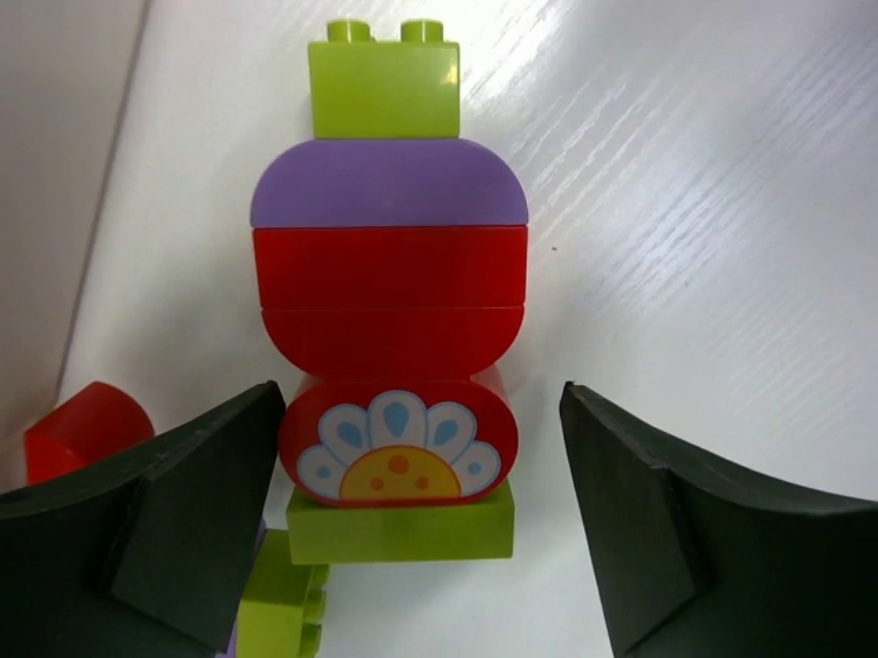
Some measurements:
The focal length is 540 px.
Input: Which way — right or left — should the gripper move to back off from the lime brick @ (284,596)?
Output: right
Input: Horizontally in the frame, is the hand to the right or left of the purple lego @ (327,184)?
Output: right
